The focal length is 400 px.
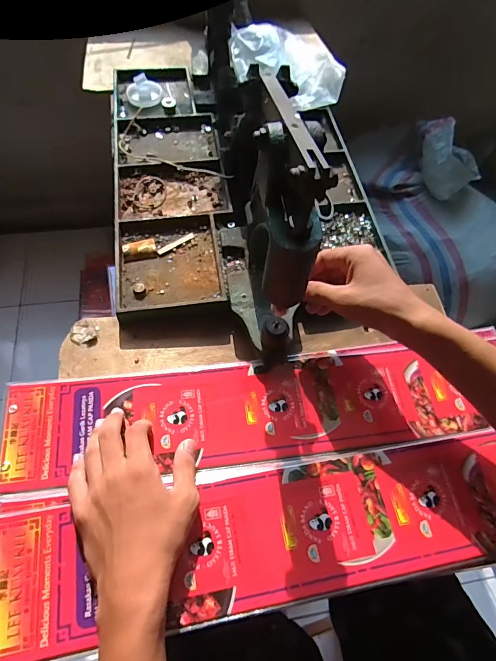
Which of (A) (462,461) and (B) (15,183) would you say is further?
(B) (15,183)

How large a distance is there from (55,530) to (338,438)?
0.933ft

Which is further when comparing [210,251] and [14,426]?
[210,251]

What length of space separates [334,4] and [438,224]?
0.66 meters

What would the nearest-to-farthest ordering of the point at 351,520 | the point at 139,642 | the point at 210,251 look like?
the point at 139,642 < the point at 351,520 < the point at 210,251

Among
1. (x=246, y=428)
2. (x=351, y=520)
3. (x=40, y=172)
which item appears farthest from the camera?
(x=40, y=172)

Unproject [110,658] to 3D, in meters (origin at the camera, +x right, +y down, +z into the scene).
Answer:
(-0.095, 0.227, 0.280)

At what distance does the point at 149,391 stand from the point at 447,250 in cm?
103.9

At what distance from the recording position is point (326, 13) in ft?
3.57

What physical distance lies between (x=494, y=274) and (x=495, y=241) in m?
0.11

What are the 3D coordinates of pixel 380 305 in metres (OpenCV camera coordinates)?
(0.124, -0.024, 0.379)

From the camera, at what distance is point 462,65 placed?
1216 mm

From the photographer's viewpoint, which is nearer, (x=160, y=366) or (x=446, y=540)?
(x=446, y=540)

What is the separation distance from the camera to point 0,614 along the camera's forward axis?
0.32 meters

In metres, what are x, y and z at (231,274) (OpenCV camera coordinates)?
(-0.020, -0.069, 0.499)

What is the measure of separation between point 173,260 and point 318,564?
0.38 meters

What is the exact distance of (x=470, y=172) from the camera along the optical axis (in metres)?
1.19

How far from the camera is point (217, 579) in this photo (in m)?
0.35

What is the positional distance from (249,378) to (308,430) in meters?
0.09

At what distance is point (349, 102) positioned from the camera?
4.059 feet

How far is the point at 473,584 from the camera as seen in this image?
3.325ft

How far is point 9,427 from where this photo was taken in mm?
410

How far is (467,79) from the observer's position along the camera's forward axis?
1.25 meters
